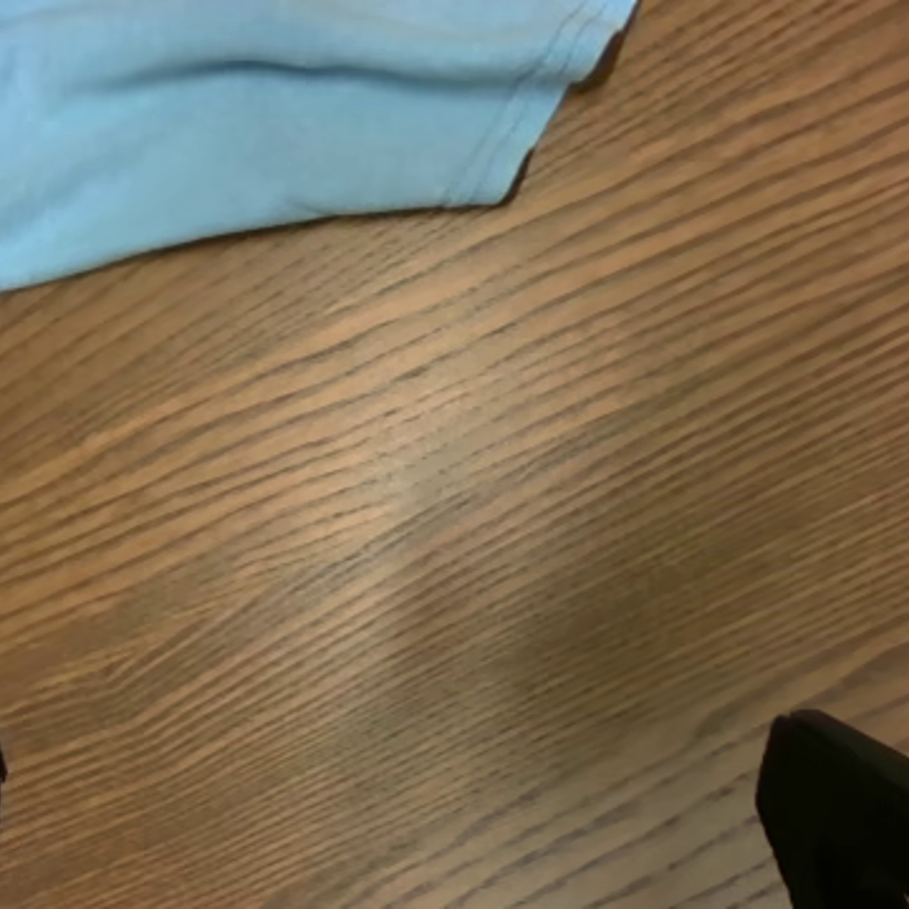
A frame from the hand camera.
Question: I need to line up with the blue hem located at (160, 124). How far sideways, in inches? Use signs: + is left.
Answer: +3.0

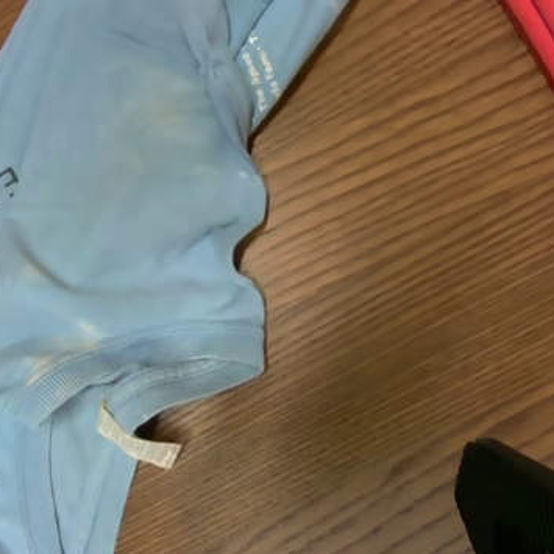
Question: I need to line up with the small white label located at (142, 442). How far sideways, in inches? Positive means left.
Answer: +1.7

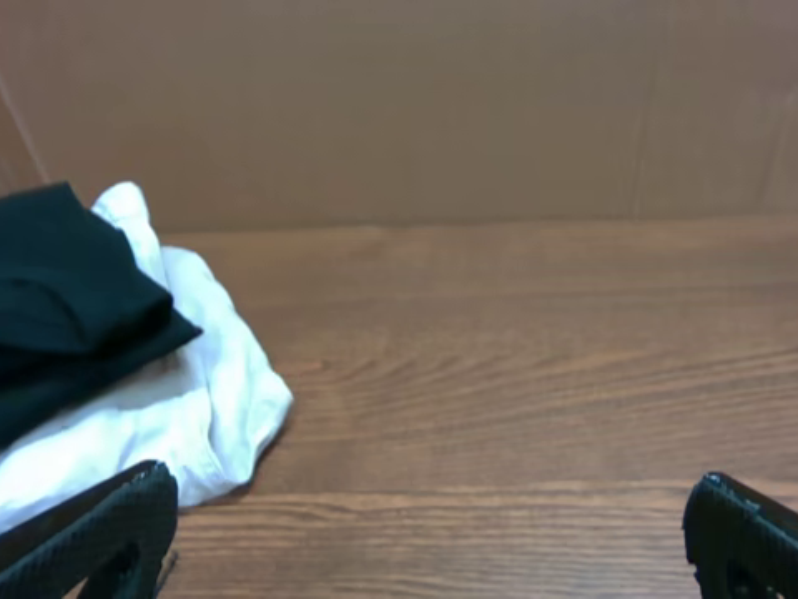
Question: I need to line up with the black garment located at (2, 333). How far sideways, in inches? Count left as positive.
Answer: +7.7

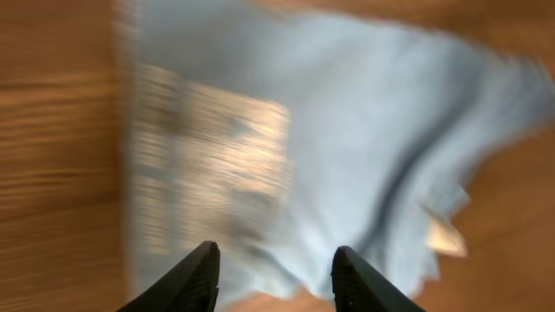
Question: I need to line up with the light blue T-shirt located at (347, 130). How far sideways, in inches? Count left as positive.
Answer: -1.9

